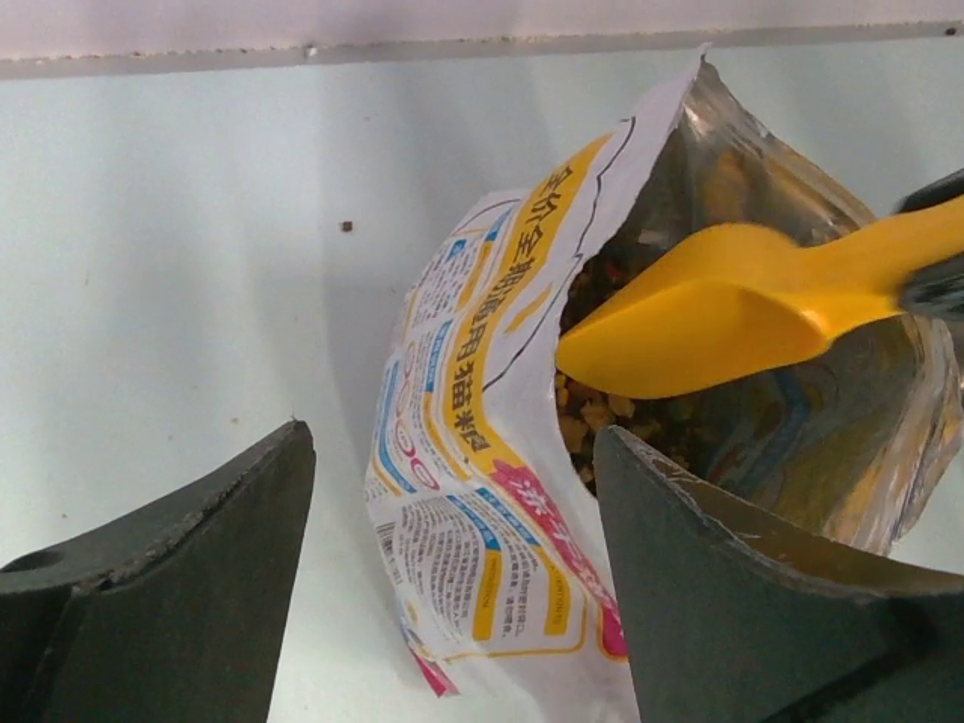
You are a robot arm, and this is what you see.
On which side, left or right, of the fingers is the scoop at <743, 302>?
Right.
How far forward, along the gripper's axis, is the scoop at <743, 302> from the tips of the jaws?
About 68 mm along the axis.
